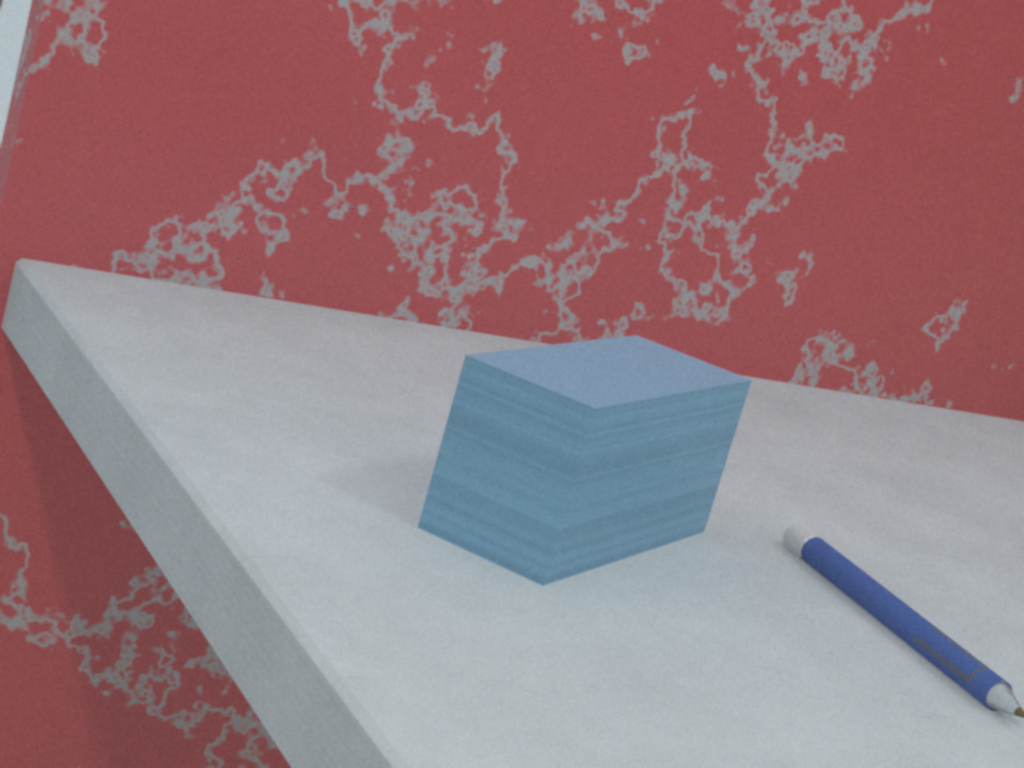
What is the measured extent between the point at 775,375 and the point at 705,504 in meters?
0.291

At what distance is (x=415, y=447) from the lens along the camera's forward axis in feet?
2.136

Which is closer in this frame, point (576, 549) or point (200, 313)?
point (576, 549)

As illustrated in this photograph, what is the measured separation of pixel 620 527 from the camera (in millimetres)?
586

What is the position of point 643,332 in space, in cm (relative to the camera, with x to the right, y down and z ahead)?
(5.9, -2.3, 88.3)

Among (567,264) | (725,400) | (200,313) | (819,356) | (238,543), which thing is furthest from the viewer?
(819,356)

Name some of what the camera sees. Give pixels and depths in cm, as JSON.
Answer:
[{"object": "pen", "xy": [904, 621], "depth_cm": 59.0}]

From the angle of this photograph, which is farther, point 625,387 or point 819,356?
point 819,356

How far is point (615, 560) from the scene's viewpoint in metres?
0.591

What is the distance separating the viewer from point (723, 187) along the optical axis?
0.875m

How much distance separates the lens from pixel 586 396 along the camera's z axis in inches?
21.69

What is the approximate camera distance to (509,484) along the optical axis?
0.555 m

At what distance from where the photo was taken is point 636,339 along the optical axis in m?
0.648

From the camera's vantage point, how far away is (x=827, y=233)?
0.907m

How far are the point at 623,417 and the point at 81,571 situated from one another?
329 millimetres

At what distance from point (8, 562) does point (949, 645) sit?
1.293 ft

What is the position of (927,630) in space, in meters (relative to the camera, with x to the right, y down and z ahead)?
(0.122, 0.073, 0.582)

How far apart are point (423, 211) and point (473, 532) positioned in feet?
0.919
